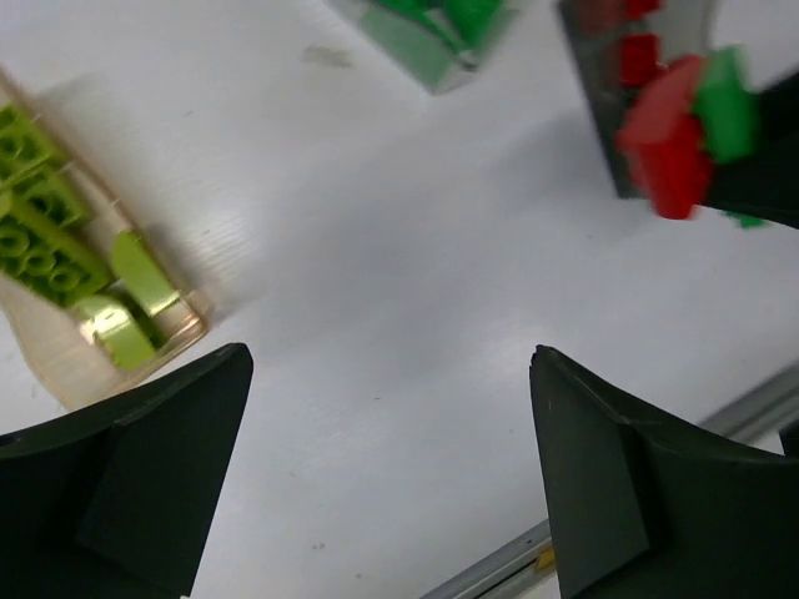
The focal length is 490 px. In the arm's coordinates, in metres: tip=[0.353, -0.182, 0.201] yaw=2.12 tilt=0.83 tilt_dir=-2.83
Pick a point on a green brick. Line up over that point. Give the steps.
Green brick: at (43, 256)
Going straight down, the gripper lands at: (322, 305)
Error right in the image ≈ -0.150 m
Error up in the image ≈ 0.032 m
Image right, in the arm's axes = (cos(yaw), sin(yaw)) = (cos(2.12), sin(2.12)) = (-0.522, 0.853)
Image up, in the arm's axes = (-sin(yaw), cos(yaw)) = (-0.853, -0.522)
Move = error right × image right + error up × image up = -0.150 × (-0.522, 0.853) + 0.032 × (-0.853, -0.522) = (0.051, -0.145) m
New position = tip + move = (0.353, -0.182) + (0.051, -0.145) = (0.404, -0.327) m
Distance to move = √(0.051² + (-0.145)²) = 0.154 m
Lined up before the move (within 0.02 m)? 0.154 ≥ 0.02, so no
